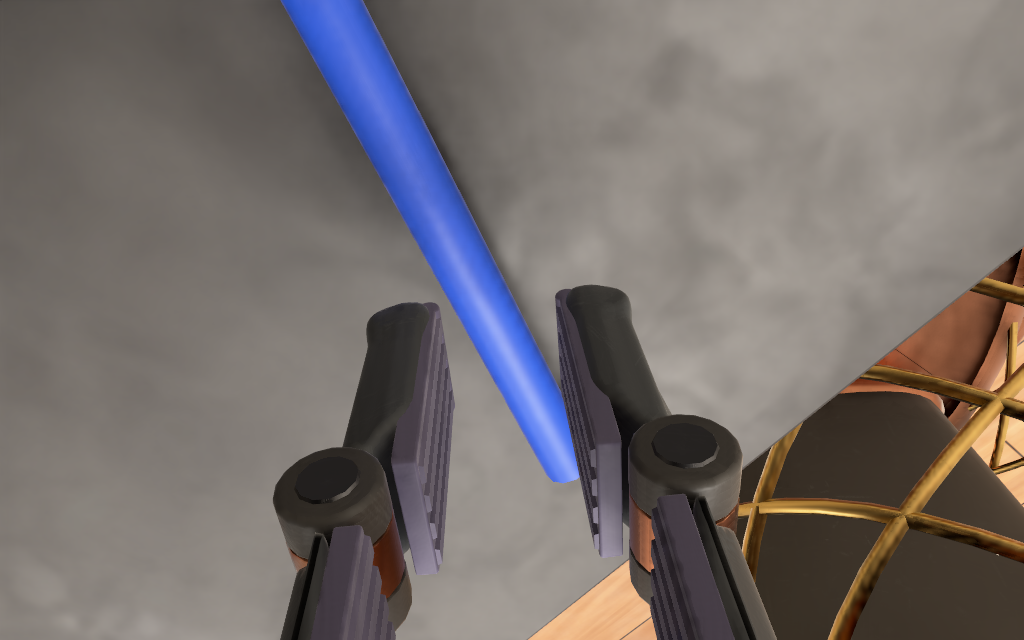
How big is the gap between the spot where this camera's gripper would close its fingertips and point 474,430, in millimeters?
79

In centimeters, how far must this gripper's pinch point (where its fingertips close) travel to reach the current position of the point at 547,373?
5.8

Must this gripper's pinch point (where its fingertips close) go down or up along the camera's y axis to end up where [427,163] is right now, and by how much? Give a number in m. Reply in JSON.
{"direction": "up", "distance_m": 0.046}

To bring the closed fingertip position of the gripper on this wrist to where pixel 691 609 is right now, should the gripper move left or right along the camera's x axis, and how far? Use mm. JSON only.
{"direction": "right", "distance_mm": 20}

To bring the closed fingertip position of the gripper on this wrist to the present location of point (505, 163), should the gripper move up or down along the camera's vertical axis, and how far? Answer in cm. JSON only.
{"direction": "up", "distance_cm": 4.9}

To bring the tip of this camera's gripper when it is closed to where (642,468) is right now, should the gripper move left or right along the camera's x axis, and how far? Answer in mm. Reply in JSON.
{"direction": "right", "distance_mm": 18}

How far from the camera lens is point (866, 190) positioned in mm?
181

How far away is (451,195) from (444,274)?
0.060 ft

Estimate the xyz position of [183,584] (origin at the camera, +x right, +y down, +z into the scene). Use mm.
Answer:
(-103, 83, 239)

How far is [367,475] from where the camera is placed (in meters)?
0.10

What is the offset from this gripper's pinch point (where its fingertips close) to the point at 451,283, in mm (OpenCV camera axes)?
(-13, -22, 37)

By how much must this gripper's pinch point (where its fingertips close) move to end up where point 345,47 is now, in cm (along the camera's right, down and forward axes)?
(-3.1, -6.5, 0.9)

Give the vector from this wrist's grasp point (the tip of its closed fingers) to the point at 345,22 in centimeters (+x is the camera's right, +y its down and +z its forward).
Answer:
(-3.0, -6.9, 0.8)

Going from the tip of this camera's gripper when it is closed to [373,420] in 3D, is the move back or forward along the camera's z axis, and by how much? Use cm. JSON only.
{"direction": "back", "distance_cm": 2.3}

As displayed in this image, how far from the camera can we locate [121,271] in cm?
18.2

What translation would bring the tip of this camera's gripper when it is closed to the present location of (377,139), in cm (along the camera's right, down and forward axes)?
(-2.6, -5.0, 1.9)

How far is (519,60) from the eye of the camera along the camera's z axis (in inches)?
6.35

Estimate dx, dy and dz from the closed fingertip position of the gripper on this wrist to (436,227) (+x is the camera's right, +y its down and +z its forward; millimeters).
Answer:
(-15, -33, 29)

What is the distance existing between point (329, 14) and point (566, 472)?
0.13 meters
